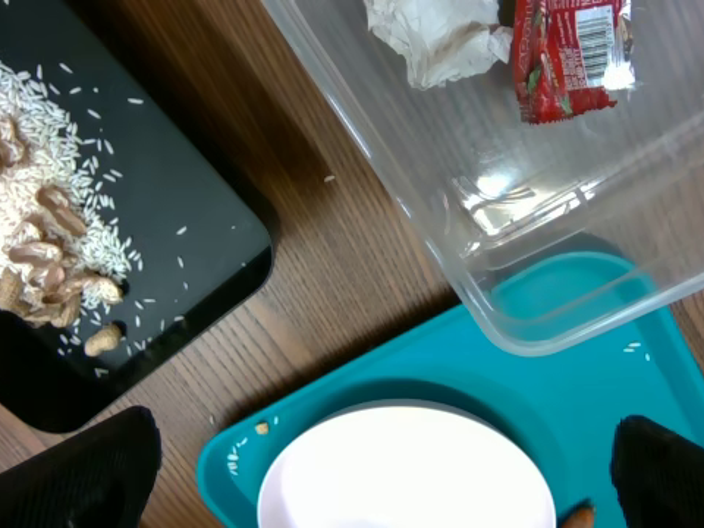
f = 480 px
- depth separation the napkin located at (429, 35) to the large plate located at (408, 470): 10.1 centimetres.
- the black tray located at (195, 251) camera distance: 27.2 centimetres.
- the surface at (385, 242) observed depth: 26.2 centimetres.
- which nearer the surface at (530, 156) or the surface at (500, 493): The surface at (530, 156).
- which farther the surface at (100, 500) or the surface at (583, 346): The surface at (583, 346).
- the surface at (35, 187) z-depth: 26.1 centimetres.
